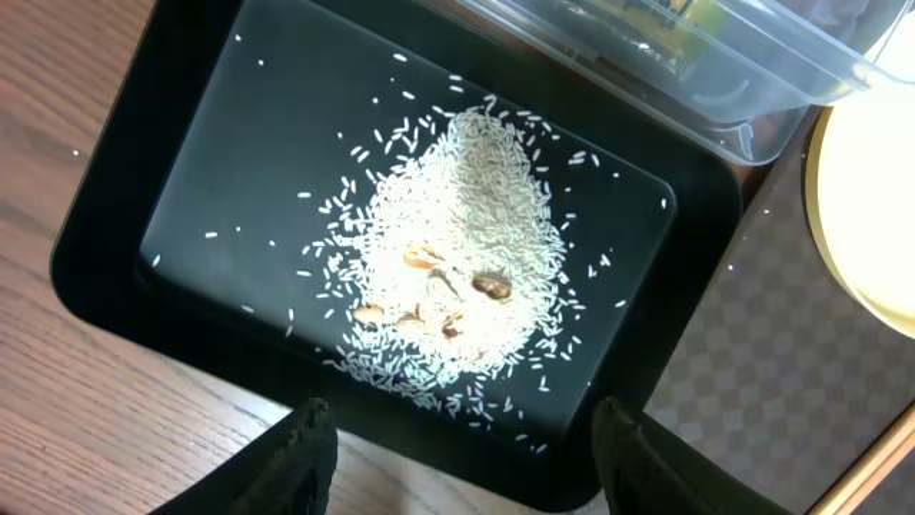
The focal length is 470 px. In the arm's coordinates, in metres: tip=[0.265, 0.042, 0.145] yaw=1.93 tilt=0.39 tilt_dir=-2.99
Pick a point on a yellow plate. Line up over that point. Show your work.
Yellow plate: pixel (872, 215)
Spot straight below the gripper: (435, 300)
Error right in the image ≈ 0.243 m
Error up in the image ≈ 0.048 m
Image right, in the arm's axes = (cos(yaw), sin(yaw)) = (cos(1.93), sin(1.93)) = (-0.352, 0.936)
Image up, in the arm's axes = (-sin(yaw), cos(yaw)) = (-0.936, -0.352)
Move = error right × image right + error up × image up = 0.243 × (-0.352, 0.936) + 0.048 × (-0.936, -0.352) = (-0.130, 0.211) m
Goal = tip + move = (0.265, 0.042) + (-0.130, 0.211) = (0.135, 0.253) m
Distance to move = √((-0.130)² + 0.211²) = 0.248 m
Lined up to begin with (within 0.02 m)? 0.248 ≥ 0.02, so no
